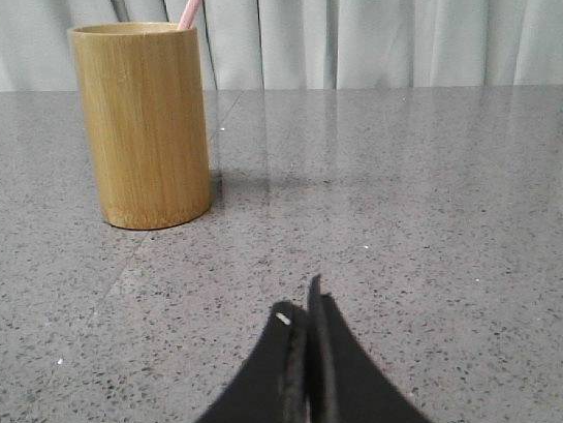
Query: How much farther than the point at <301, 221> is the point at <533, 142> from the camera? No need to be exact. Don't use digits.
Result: one hundred thirty-eight millimetres
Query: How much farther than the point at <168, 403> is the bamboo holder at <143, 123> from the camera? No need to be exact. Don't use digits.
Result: one hundred ten millimetres
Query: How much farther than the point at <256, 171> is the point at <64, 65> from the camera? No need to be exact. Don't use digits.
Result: three hundred fifteen millimetres
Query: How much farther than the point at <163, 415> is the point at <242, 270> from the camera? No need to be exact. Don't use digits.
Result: ninety-six millimetres
